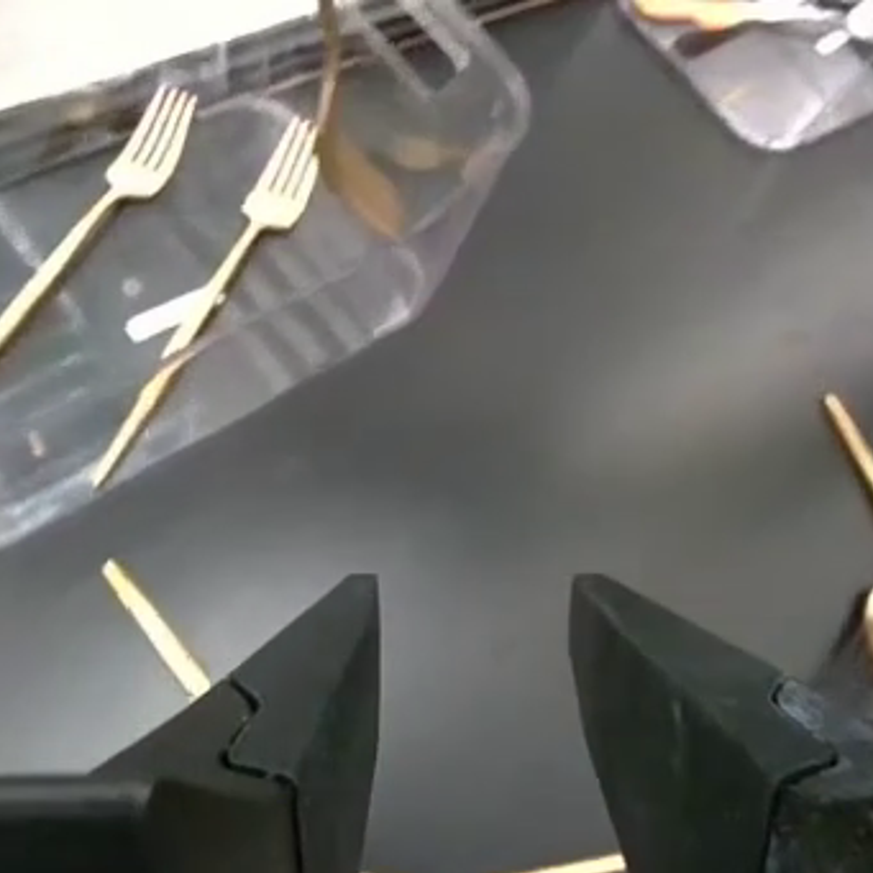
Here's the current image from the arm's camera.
The Euclidean distance from the gripper fingertips to the copper fork at (142,170) is 12.7 inches.
